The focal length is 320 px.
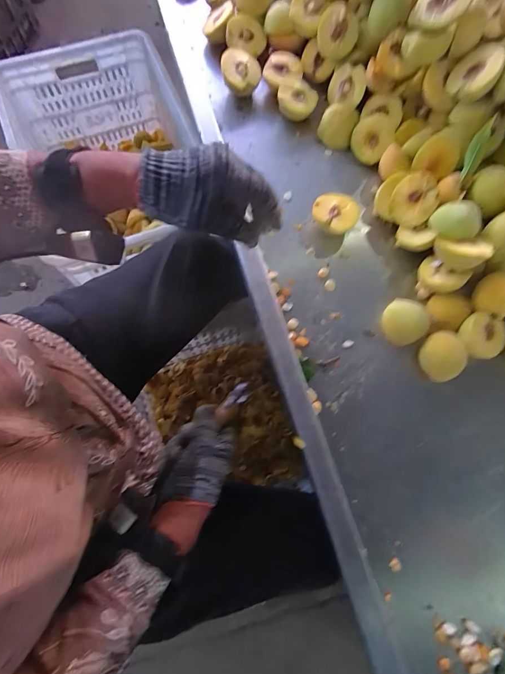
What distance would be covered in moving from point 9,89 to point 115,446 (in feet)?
3.024

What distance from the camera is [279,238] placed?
1.627ft

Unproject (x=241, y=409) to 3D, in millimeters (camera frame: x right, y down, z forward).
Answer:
(-25, 165, 711)

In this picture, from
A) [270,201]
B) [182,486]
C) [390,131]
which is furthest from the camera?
[390,131]

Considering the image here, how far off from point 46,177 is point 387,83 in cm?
50.9

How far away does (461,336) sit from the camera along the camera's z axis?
422mm

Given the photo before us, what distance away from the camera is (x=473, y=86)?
0.442m

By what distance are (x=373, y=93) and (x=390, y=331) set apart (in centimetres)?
38.4

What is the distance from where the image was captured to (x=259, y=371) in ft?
2.453

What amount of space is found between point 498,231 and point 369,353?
8.88 inches

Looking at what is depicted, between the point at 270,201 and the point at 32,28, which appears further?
the point at 32,28

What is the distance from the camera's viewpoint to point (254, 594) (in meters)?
0.354

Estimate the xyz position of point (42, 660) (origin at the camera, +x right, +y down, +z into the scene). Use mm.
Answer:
(-176, 272, 255)

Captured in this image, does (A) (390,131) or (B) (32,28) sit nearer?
(A) (390,131)

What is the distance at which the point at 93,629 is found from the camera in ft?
0.893

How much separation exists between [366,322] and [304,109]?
35.9 cm

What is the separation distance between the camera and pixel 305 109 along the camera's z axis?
21.23 inches

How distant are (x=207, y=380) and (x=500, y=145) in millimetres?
621

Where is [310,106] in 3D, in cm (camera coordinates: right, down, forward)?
(9.2, -36.0, 53.8)

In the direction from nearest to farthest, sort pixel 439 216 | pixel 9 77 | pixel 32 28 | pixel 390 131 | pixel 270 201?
pixel 270 201 < pixel 439 216 < pixel 390 131 < pixel 9 77 < pixel 32 28

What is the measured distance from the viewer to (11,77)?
757 millimetres

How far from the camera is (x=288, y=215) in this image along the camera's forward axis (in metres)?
0.510

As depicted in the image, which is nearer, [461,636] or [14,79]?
[461,636]
